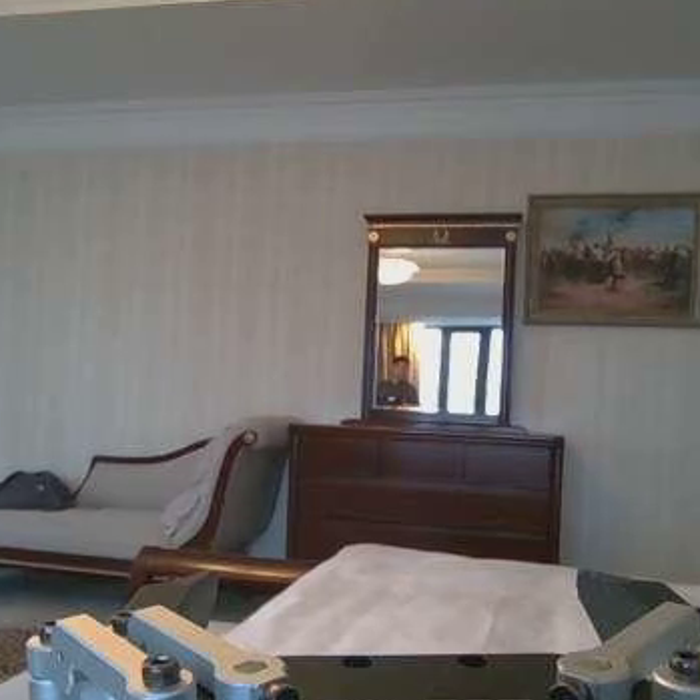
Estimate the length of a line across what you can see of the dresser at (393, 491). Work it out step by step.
Actual size ~ 110.6 cm
Opposite edges: (289, 491), (560, 493)
Apparent size = sqrt((560 - 289)**2 + (493 - 491)**2) = 271 px
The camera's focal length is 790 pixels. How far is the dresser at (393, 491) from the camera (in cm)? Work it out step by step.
Distance = focal length * actual size / apparent size = 790 * 110.6 / 271 = 322.4 cm
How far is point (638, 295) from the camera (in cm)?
346.9
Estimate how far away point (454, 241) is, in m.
3.602
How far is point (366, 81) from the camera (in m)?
3.539
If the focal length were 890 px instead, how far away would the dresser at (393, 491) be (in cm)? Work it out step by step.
Distance = focal length * actual size / apparent size = 890 * 110.6 / 271 = 363.2 cm
